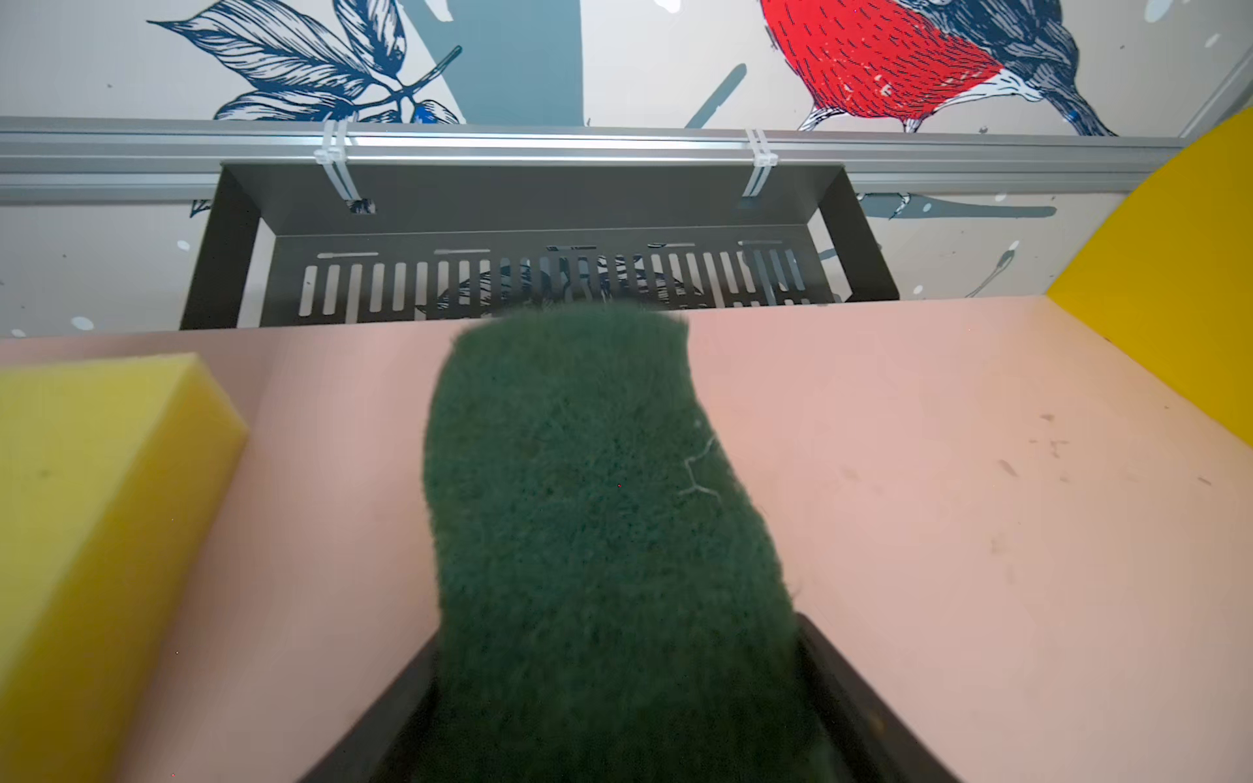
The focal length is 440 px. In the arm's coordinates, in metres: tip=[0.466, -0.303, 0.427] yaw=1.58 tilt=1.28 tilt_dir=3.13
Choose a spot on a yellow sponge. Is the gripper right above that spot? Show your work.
Yellow sponge: at (124, 436)
Going straight down, the gripper lands at: (619, 651)
Offset right in the image ≈ -0.113 m
Offset up in the image ≈ 0.028 m
Image right, in the arm's axes = (cos(yaw), sin(yaw)) = (cos(1.58), sin(1.58)) = (-0.009, 1.000)
Image up, in the arm's axes = (-sin(yaw), cos(yaw)) = (-1.000, -0.009)
Move = offset right × image right + offset up × image up = -0.113 × (-0.009, 1.000) + 0.028 × (-1.000, -0.009) = (-0.027, -0.113) m
New position = tip + move = (0.466, -0.303) + (-0.027, -0.113) = (0.439, -0.416) m
Distance to move = √((-0.027)² + (-0.113)²) = 0.116 m
Lined up (within 0.02 m)? 0.116 ≥ 0.02, so no
